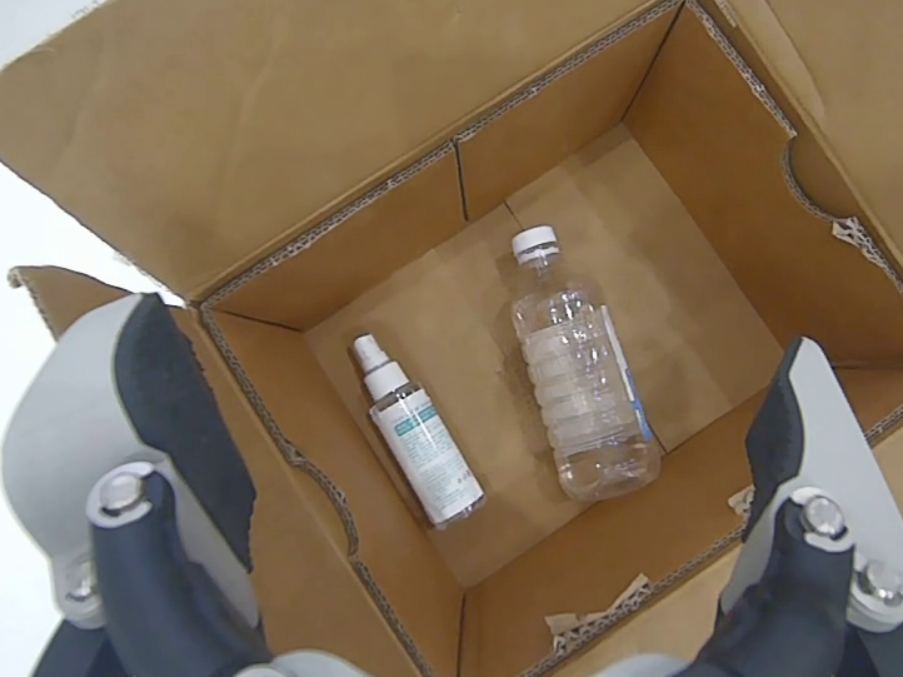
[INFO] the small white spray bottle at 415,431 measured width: 1.5 inches.
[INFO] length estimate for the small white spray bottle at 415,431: 5.4 inches.
